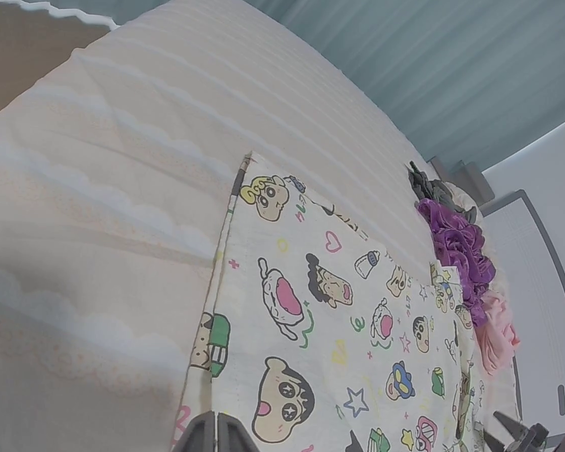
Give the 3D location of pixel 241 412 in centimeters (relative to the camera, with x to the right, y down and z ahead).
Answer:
(-1.7, 9.3, 10.9)

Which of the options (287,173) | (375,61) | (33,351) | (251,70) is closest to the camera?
(33,351)

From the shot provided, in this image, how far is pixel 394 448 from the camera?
0.188m

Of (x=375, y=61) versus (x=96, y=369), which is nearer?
(x=96, y=369)

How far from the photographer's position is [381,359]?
23.5 cm

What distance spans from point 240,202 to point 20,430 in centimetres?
19.8

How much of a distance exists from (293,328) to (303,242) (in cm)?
8.2

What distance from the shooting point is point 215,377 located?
114 mm

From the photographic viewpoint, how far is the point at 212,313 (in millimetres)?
140

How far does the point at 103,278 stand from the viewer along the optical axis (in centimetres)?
10.9

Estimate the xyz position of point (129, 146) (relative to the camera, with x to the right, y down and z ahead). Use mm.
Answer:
(-105, -62, 168)

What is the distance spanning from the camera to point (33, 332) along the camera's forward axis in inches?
2.88

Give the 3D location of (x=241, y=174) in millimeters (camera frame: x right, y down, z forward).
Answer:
(-35, -45, 230)

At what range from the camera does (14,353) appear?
63 millimetres

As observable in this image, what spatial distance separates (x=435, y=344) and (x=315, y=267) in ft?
0.857

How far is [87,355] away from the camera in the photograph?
85 millimetres

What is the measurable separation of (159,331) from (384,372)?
219mm

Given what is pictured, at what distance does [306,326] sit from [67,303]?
15.8 centimetres

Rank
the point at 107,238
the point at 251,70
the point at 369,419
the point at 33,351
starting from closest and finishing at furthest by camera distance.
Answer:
1. the point at 33,351
2. the point at 107,238
3. the point at 369,419
4. the point at 251,70

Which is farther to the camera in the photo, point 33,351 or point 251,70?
point 251,70

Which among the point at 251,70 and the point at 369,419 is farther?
the point at 251,70

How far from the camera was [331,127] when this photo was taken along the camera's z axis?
48.0 centimetres

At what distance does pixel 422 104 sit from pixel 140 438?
1.835 m
